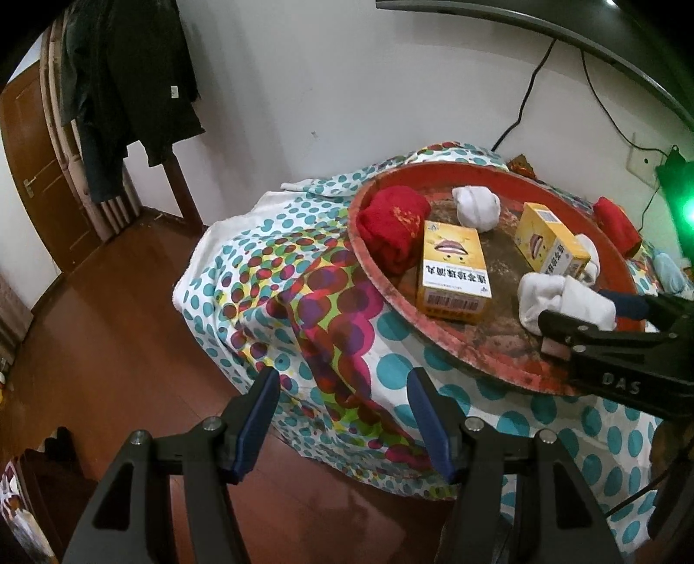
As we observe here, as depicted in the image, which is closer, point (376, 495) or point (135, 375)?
point (376, 495)

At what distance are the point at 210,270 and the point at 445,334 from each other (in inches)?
16.51

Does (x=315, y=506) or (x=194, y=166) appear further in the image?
(x=194, y=166)

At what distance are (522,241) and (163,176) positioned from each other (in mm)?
1861

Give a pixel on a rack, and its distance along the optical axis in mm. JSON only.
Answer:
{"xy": [181, 191], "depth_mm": 767}

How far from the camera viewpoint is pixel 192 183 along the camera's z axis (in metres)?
1.077

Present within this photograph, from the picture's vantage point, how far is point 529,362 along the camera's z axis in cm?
15.6

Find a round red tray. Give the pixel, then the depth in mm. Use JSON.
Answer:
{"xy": [368, 260], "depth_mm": 178}

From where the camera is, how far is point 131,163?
1461 mm

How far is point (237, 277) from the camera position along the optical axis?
1.312 feet

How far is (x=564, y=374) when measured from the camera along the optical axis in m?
0.144

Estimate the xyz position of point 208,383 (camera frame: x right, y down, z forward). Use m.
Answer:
(-0.477, 0.300, 0.837)

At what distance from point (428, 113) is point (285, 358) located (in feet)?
1.754

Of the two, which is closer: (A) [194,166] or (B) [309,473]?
(B) [309,473]

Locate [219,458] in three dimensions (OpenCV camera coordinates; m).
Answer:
(-0.036, 0.047, 0.062)

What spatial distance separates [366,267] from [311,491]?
70.8 centimetres

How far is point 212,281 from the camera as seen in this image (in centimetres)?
41.6

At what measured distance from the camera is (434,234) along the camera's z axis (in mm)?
208

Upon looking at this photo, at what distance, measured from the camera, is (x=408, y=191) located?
0.743 ft
